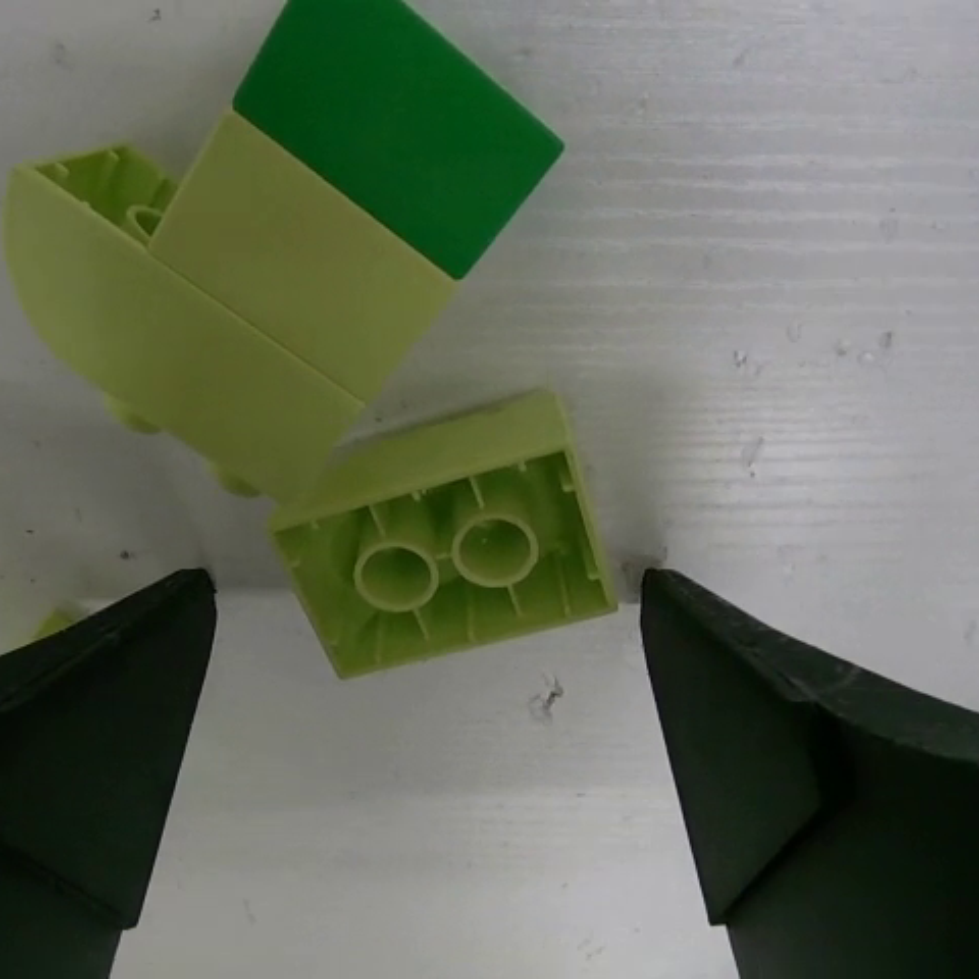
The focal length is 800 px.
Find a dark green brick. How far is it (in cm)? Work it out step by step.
Position in the image: (353, 82)
Opposite edges: (338, 189), (450, 44)
Span in the image = √((450 - 338)² + (189 - 44)²) = 183 px
Physical span ≈ 1.9 cm
Distance = focal length × physical span / span in the image = 800 × 1.9 / 183 = 8.3 cm
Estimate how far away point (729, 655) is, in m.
0.102
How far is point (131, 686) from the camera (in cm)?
11.5
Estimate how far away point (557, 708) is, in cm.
16.4
